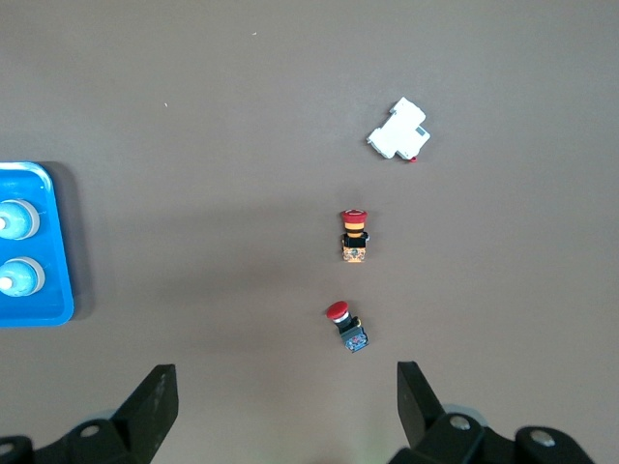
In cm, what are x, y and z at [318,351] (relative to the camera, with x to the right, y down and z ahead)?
(1.2, 19.9, 63.2)

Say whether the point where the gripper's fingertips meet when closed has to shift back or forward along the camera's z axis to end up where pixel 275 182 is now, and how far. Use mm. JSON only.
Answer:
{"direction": "forward", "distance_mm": 412}

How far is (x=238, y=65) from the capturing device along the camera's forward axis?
0.542 meters

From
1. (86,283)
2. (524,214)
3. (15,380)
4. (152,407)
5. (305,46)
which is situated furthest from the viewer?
(15,380)

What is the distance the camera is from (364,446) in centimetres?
66.9

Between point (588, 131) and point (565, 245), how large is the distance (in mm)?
172

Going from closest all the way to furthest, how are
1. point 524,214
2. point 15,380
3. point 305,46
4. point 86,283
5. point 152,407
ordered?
1. point 152,407
2. point 305,46
3. point 524,214
4. point 86,283
5. point 15,380

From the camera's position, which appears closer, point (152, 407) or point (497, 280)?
point (152, 407)

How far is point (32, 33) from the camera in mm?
541

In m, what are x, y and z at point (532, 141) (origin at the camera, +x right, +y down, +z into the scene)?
(0.327, -0.136, 0.550)

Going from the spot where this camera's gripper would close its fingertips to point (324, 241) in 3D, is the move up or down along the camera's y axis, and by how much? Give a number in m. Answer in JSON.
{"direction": "up", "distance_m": 0.048}

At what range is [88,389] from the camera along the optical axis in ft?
2.176

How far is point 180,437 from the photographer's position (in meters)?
0.679

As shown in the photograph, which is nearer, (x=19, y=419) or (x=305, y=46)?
(x=305, y=46)

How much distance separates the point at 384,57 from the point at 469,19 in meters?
0.126

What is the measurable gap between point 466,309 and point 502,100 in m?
0.327

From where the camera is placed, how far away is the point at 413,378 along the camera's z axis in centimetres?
13.2

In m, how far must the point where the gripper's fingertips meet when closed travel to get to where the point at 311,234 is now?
0.431

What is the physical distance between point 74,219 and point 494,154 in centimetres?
66.3

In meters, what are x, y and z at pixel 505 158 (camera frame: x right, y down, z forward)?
(0.289, -0.113, 0.556)

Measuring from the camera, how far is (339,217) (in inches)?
23.00

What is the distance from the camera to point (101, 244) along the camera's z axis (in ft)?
1.987

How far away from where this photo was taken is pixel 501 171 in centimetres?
56.0

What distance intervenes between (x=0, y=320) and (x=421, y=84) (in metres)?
0.764

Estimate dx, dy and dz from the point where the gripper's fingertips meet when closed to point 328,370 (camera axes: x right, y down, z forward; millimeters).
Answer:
(39, 175, 475)

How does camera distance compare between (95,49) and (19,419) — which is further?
(19,419)

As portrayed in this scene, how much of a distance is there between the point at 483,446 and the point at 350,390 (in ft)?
1.934
